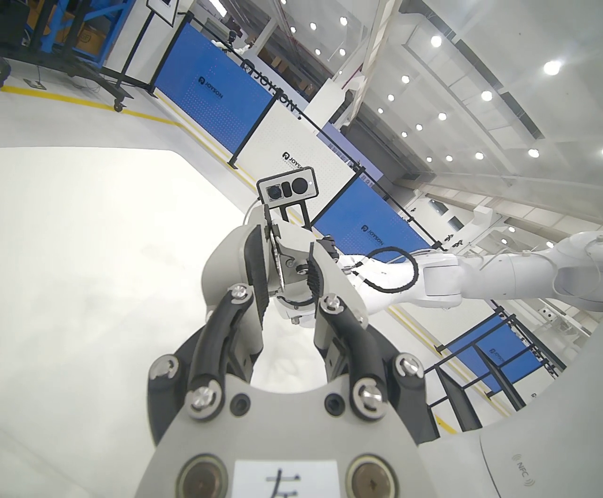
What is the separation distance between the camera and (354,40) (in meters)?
4.58

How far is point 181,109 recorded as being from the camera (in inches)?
113.13

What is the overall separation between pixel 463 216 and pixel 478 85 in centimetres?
310.5

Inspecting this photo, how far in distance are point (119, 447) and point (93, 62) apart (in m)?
3.20

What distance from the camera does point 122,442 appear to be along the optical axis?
179 millimetres

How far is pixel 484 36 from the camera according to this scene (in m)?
2.76

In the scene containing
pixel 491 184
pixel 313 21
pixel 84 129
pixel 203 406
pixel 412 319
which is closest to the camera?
pixel 203 406

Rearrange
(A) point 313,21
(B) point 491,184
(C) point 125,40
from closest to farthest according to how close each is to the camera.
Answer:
(C) point 125,40 < (A) point 313,21 < (B) point 491,184

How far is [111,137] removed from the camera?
67.49 inches

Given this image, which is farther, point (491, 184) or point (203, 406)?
point (491, 184)

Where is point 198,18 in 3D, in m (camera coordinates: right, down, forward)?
(-1.209, -2.913, 2.625)

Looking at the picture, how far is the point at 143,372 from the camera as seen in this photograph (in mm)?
229

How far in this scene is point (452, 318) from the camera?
360.8cm

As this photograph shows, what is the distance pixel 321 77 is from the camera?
5756 millimetres

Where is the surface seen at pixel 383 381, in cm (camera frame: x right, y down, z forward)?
(2.6, 3.8, 6.3)

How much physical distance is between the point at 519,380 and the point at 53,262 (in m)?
5.39

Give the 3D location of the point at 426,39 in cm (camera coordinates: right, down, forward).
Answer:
(228.1, -360.1, 356.3)

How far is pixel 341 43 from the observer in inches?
193.89

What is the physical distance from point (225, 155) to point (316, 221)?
1.54 m

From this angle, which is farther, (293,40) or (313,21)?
(293,40)

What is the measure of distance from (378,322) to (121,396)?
2964 millimetres

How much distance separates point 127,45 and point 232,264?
352.8 centimetres
